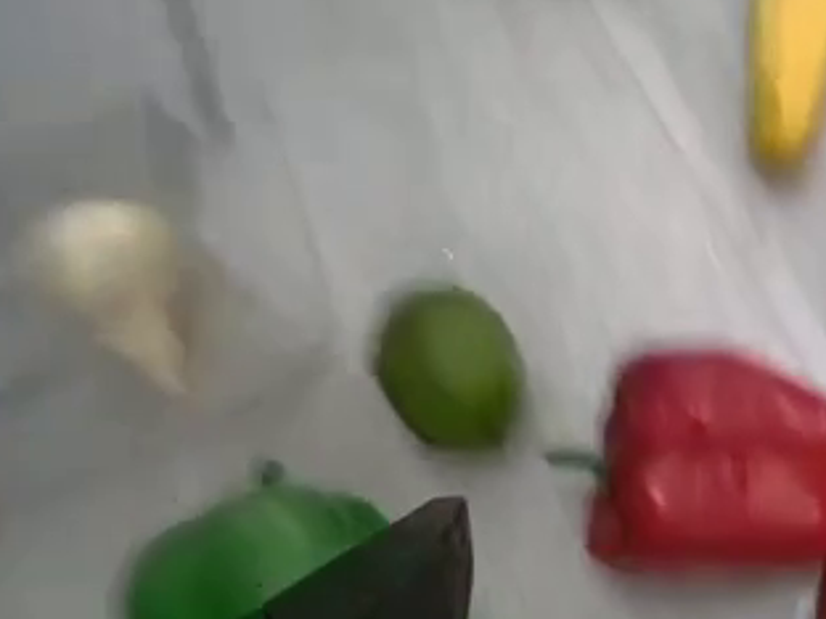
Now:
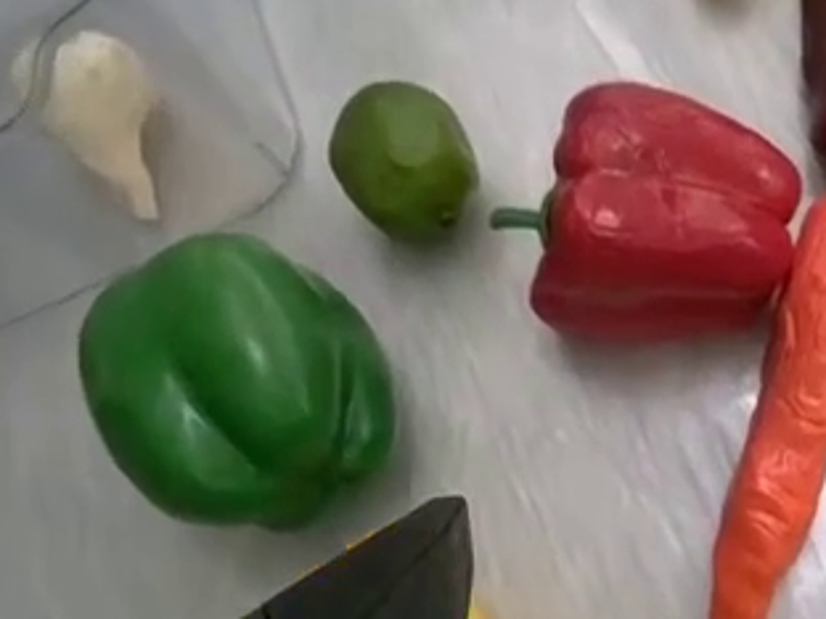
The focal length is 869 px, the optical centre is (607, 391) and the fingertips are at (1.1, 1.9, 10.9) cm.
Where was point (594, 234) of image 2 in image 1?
[661, 517]
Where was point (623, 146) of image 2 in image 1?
[689, 427]
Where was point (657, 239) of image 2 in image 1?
[724, 522]
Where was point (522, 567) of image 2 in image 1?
out of view
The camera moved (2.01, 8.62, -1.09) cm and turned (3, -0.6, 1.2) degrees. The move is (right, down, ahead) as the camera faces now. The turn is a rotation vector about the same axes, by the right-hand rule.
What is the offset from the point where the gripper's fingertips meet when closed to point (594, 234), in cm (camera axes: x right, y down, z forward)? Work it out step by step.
Match in image 1: (661, 517)
Lens distortion: small
With the camera's turn undone = (661, 517) rotated by (-3, 0.6, -1.2) degrees = (674, 563)
Disparity in y = 563 - 234 = 329 px
Pixels from centre = 563 - 391 = 172 px
Depth = (focal length · move down - pixels from centre · move ahead) / disparity = (869 · 8.62 - 172 · (-1.09)) / 329 = (7490.78 - (-187.48)) / 329 = 7678.26 / 329 = 23.3 cm
Right of the camera = (x - centre x) · depth / focal length = (594 - 607) · 23.3 / 869 = -0.3 cm
Down from the camera = (y - centre y) · depth / focal length = (234 - 391) · 23.3 / 869 = -4.2 cm
From the fingertips = (right, down, depth) - fingertips = (-0.3, -4.2, 23.3) - (1.1, 1.9, 10.9) = (-1.4, -6.1, 12.4) cm
Between the fingers? no
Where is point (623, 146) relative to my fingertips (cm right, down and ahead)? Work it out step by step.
Match in image 1: (689, 427)
Lens distortion: small
With the camera's turn undone = (689, 427) rotated by (-3, 0.6, -1.2) degrees = (700, 471)
Disparity in y = 471 - 146 = 325 px
Pixels from centre = 471 - 391 = 80 px
Depth = (focal length · move down - pixels from centre · move ahead) / disparity = (869 · 8.62 - 80 · (-1.09)) / 325 = (7490.78 - (-87.2)) / 325 = 7577.98 / 325 = 23.3 cm
Right of the camera = (x - centre x) · depth / focal length = (623 - 607) · 23.3 / 869 = 0.4 cm
Down from the camera = (y - centre y) · depth / focal length = (146 - 391) · 23.3 / 869 = -6.6 cm
From the fingertips = (right, down, depth) - fingertips = (0.4, -6.6, 23.3) - (1.1, 1.9, 10.9) = (-0.7, -8.5, 12.4) cm
Between the fingers? no
